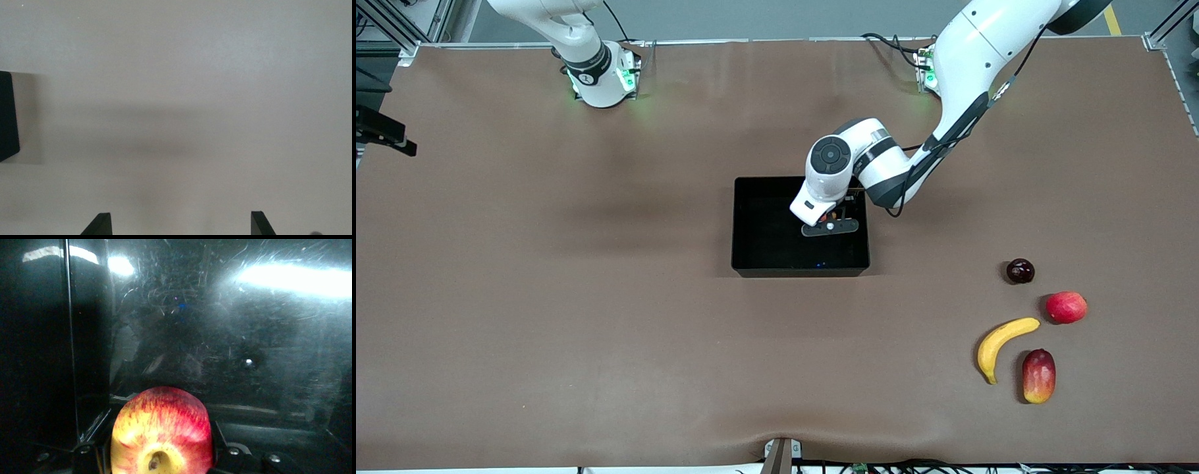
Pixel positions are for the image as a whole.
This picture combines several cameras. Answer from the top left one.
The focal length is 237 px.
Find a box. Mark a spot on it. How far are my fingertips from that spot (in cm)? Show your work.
Where the fingertips would meet: pixel (181, 215), depth ≈ 16.4 cm
Box: pixel (7, 116), depth ≈ 59.7 cm
Ahead = object depth − fingertip depth = 59.7 − 16.4 = 43.3 cm
Right of the fingertips ≈ -47.2 cm
Down from the fingertips ≈ -9.3 cm
Straight-line distance = √(ahead² + right² + down²) = √(43.3² + (-47.2)² + (-9.3)²) = 64.7 cm
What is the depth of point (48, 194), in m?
0.691
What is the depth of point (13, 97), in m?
0.617
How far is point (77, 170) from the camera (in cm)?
67.1
